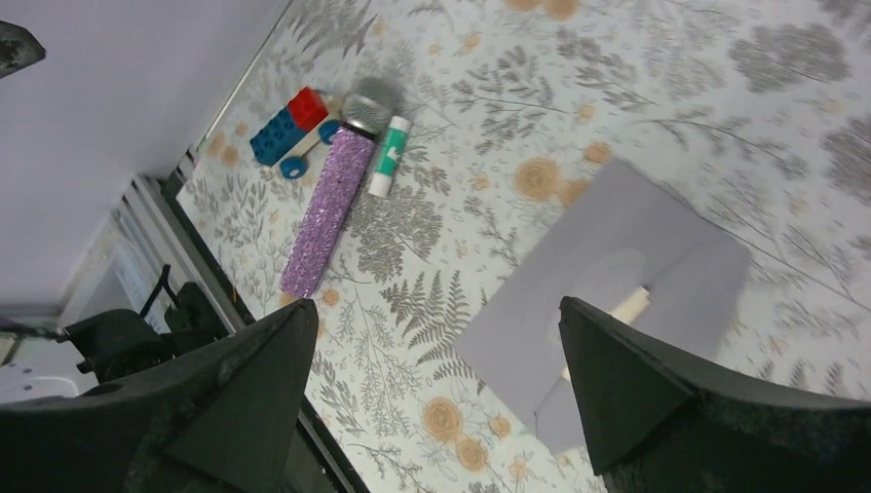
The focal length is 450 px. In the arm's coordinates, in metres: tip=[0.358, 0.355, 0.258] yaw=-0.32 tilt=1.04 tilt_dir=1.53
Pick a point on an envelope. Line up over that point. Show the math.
Envelope: at (630, 240)
Where the gripper would land: (567, 301)
Offset right in the image ≈ 0.051 m
Offset up in the image ≈ 0.049 m
Image right, in the arm's axes = (cos(yaw), sin(yaw)) = (cos(-0.32), sin(-0.32)) = (0.949, -0.315)
Image up, in the arm's axes = (-sin(yaw), cos(yaw)) = (0.315, 0.949)
Move = offset right × image right + offset up × image up = 0.051 × (0.949, -0.315) + 0.049 × (0.315, 0.949) = (0.064, 0.030) m
Goal = tip + move = (0.358, 0.355) + (0.064, 0.030) = (0.422, 0.385) m
Distance to move = √(0.064² + 0.030²) = 0.071 m
Lined up to begin with (within 0.02 m)? 0.071 ≥ 0.02, so no
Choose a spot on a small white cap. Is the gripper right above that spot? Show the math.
Small white cap: at (379, 187)
Where the gripper would land: (567, 301)
Offset right in the image ≈ -0.178 m
Offset up in the image ≈ 0.114 m
Image right, in the arm's axes = (cos(yaw), sin(yaw)) = (cos(-0.32), sin(-0.32)) = (0.949, -0.315)
Image up, in the arm's axes = (-sin(yaw), cos(yaw)) = (0.315, 0.949)
Move = offset right × image right + offset up × image up = -0.178 × (0.949, -0.315) + 0.114 × (0.315, 0.949) = (-0.133, 0.164) m
Goal = tip + move = (0.358, 0.355) + (-0.133, 0.164) = (0.225, 0.519) m
Distance to move = √((-0.133)² + 0.164²) = 0.211 m
Lined up (within 0.02 m)? 0.211 ≥ 0.02, so no
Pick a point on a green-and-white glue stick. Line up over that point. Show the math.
Green-and-white glue stick: at (401, 125)
Where the gripper would land: (567, 301)
Offset right in the image ≈ -0.153 m
Offset up in the image ≈ 0.174 m
Image right, in the arm's axes = (cos(yaw), sin(yaw)) = (cos(-0.32), sin(-0.32)) = (0.949, -0.315)
Image up, in the arm's axes = (-sin(yaw), cos(yaw)) = (0.315, 0.949)
Move = offset right × image right + offset up × image up = -0.153 × (0.949, -0.315) + 0.174 × (0.315, 0.949) = (-0.090, 0.213) m
Goal = tip + move = (0.358, 0.355) + (-0.090, 0.213) = (0.268, 0.568) m
Distance to move = √((-0.090)² + 0.213²) = 0.231 m
Lined up to begin with (within 0.02 m)? 0.231 ≥ 0.02, so no
